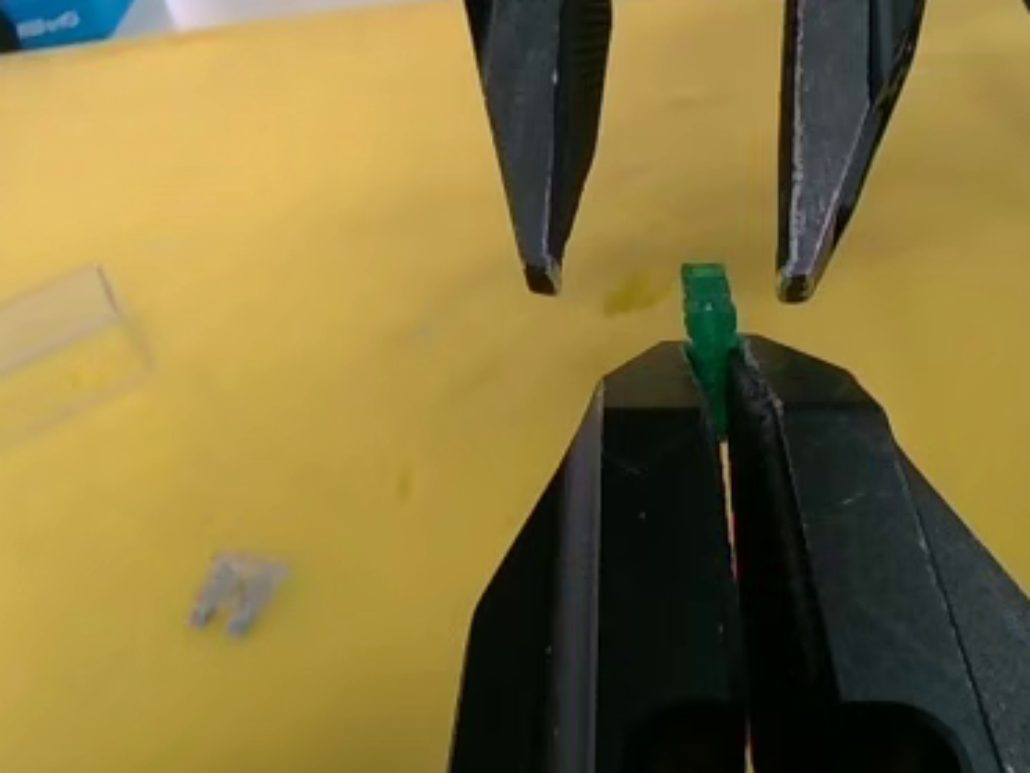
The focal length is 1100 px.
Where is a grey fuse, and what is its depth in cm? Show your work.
Position in the image: (231, 591)
Opposite edges: (225, 626), (254, 557)
Size in the image = √((254 - 225)² + (626 - 557)²) = 75 px
True size ≈ 1.7 cm
Depth = focal length × true size / size in the image = 1100 × 1.7 / 75 = 24.9 cm
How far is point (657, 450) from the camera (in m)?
0.07
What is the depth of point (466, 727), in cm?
6.3
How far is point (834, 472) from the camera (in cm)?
7.2
